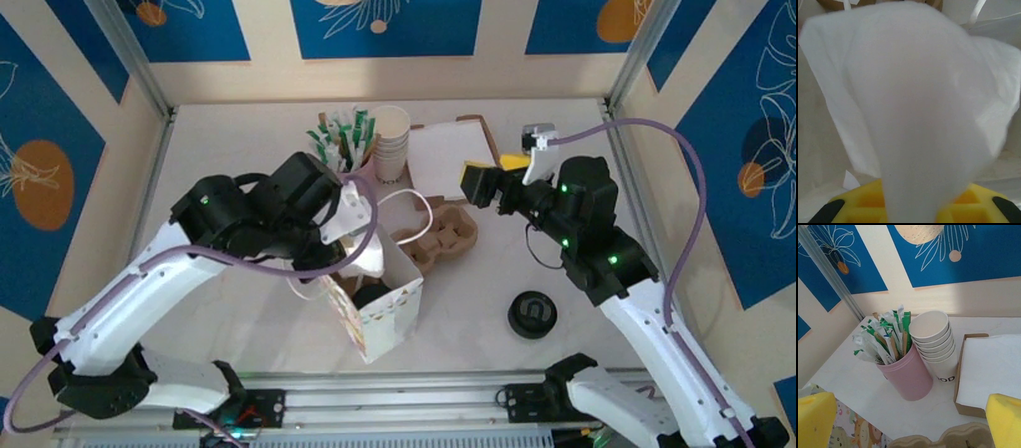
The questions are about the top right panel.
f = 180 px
real distance the surface at (x=857, y=209) to the surface at (x=804, y=67):
12.5 cm
the surface at (x=854, y=195) or the surface at (x=798, y=14) in front:
The surface at (x=854, y=195)
the surface at (x=869, y=201) observed depth:
7.1 cm
3D dist the surface at (x=1017, y=26) to the surface at (x=869, y=201):
14.2 cm
depth gap the surface at (x=1017, y=26) vs the surface at (x=857, y=209):
6.6 cm
the surface at (x=804, y=67) vs the surface at (x=805, y=20) farther:
The surface at (x=805, y=20)
